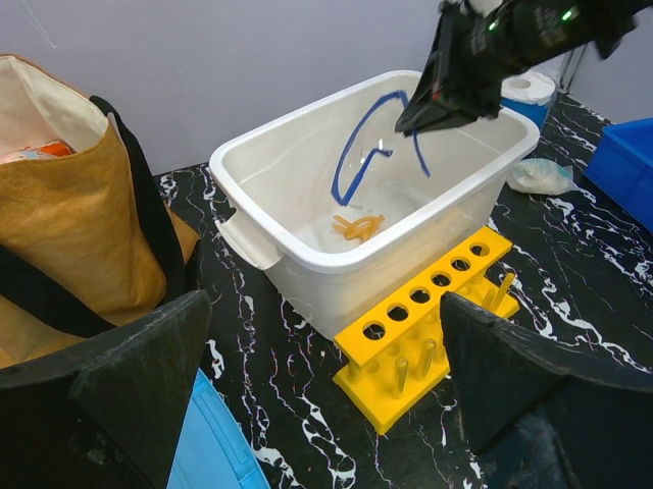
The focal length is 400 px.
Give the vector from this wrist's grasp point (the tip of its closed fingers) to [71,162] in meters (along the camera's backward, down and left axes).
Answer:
(-0.139, -0.082, 0.186)

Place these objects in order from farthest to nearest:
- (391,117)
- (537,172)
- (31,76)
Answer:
(537,172) > (391,117) > (31,76)

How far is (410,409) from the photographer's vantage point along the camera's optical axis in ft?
1.37

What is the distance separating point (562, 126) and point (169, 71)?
710mm

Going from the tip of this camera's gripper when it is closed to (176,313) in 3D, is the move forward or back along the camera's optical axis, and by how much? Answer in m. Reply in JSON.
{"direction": "back", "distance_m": 0.032}

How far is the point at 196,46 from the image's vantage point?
59.0 centimetres

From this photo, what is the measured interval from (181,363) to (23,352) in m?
0.34

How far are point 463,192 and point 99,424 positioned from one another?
35.5cm

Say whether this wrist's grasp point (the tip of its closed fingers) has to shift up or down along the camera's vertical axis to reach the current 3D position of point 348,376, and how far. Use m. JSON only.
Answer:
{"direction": "down", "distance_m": 0.117}

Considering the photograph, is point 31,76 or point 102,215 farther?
point 31,76

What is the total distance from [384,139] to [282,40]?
0.23 metres

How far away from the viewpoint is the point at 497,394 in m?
0.10

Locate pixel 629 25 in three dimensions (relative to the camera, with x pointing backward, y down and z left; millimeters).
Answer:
(-258, -146, -197)

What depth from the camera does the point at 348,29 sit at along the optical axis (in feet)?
2.16

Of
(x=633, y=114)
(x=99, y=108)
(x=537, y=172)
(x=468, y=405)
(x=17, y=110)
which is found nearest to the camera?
(x=468, y=405)

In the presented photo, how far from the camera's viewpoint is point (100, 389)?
7.8 cm

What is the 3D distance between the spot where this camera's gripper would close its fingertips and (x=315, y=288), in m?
0.25

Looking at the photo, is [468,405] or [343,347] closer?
[468,405]

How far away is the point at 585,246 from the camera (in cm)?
55.5

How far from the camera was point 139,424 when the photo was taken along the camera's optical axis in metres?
0.10

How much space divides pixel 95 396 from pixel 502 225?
59.9 centimetres

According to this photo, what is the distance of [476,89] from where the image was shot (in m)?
0.37

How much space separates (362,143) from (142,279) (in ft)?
1.13

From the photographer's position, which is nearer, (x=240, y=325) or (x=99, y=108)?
(x=99, y=108)

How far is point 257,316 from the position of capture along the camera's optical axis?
50.3 centimetres

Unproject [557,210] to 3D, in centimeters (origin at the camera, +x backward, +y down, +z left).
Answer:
(-60.5, -5.8, -35.2)

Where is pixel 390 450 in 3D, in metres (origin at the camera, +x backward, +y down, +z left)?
(-0.390, 0.200, -0.062)
